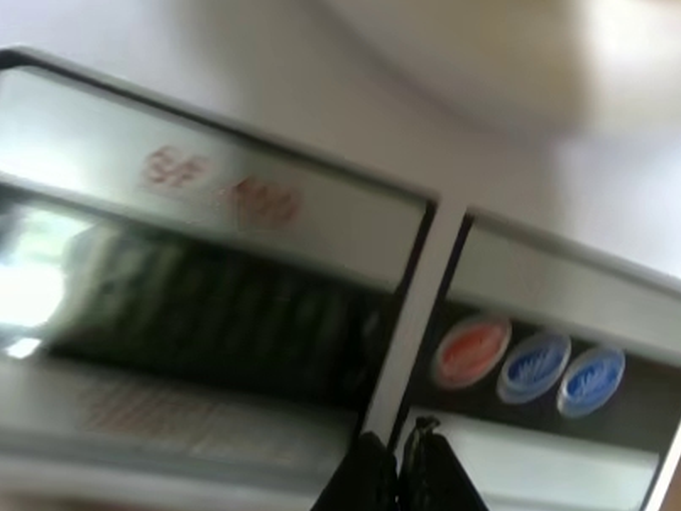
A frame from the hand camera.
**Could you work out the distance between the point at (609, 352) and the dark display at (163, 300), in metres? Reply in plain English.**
The distance of the point at (609, 352) from the dark display at (163, 300) is about 0.084 m.

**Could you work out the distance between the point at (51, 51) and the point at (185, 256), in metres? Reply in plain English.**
The distance of the point at (51, 51) from the point at (185, 256) is about 0.032 m.

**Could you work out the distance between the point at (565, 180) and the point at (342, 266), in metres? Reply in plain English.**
The distance of the point at (565, 180) from the point at (342, 266) is about 0.045 m.

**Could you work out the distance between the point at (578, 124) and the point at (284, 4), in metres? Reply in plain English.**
The distance of the point at (578, 124) from the point at (284, 4) is about 0.051 m.

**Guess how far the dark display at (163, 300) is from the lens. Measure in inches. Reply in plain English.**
In camera coordinates, the dark display at (163, 300) has a depth of 3.4 in.

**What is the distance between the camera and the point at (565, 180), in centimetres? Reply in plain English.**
From the lens, the point at (565, 180) is about 9.8 cm away.

